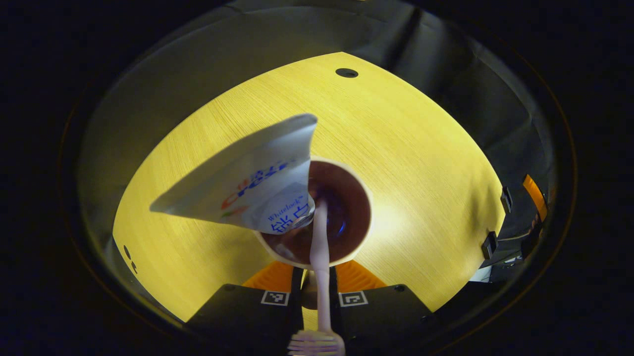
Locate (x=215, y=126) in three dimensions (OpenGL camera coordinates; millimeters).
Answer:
(-181, 114, -228)

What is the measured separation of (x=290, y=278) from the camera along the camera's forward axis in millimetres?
82

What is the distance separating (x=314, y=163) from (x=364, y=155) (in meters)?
0.14

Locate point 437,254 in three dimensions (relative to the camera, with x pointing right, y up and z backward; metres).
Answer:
(0.191, -0.129, -0.169)

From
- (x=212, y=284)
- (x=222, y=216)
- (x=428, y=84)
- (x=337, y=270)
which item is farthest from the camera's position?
(x=428, y=84)

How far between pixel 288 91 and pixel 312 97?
5.1 centimetres

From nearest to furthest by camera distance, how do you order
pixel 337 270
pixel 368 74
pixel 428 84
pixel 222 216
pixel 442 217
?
pixel 222 216, pixel 337 270, pixel 442 217, pixel 368 74, pixel 428 84

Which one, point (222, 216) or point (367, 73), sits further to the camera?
point (367, 73)

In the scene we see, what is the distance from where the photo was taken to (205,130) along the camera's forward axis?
0.23m

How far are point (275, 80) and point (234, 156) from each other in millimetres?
338

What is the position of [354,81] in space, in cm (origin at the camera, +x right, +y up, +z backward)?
(8.4, 24.6, -27.1)

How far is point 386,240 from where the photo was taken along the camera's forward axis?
180 mm

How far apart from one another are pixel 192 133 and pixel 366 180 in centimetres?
32.3

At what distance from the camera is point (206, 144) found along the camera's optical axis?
0.22 metres

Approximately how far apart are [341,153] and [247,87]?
10.26 inches

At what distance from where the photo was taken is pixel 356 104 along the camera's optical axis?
247 millimetres

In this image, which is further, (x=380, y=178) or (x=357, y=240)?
(x=380, y=178)

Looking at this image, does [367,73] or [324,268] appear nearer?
[324,268]

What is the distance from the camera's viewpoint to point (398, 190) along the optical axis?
20.1 cm

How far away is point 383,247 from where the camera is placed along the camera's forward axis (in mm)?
177

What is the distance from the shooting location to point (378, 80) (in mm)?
280

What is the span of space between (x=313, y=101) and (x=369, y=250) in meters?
0.28

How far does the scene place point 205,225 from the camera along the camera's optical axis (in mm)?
181
